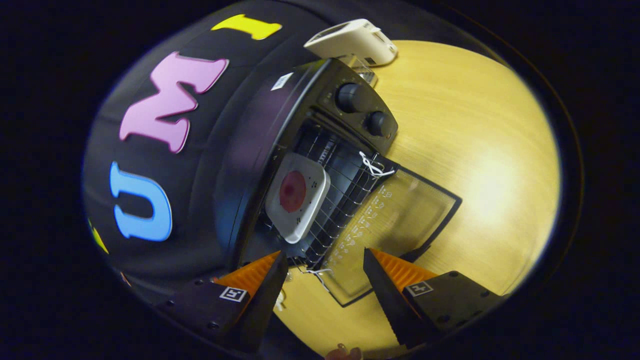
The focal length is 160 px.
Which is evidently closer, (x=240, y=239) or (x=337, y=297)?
(x=240, y=239)

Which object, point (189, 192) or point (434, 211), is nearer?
point (434, 211)

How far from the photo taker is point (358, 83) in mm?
147

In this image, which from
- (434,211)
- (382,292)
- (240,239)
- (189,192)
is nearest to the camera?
(382,292)

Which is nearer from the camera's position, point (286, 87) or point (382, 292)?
point (382, 292)

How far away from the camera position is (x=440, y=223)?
7.00 inches

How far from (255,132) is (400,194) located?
22.0 cm

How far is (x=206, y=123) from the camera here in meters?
0.368

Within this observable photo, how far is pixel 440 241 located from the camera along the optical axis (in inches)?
6.79

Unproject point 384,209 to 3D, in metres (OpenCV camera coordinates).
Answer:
(0.092, 0.048, 0.234)

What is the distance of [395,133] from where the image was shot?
24.7 centimetres

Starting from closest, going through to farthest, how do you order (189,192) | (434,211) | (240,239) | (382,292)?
(382,292) < (240,239) < (434,211) < (189,192)

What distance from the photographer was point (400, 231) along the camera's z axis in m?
0.210

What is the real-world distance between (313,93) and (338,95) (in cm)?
3.1

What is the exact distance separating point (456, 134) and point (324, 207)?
27.0 centimetres

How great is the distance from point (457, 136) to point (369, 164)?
0.168m

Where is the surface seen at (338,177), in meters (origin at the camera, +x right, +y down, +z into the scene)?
(0.022, -0.009, 0.256)

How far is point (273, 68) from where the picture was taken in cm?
41.6

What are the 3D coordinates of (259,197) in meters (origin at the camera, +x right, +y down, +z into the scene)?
(-0.059, 0.015, 0.136)

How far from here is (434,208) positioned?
0.190 metres

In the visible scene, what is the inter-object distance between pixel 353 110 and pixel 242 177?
141mm

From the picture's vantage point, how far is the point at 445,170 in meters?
0.190

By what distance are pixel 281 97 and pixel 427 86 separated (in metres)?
0.306
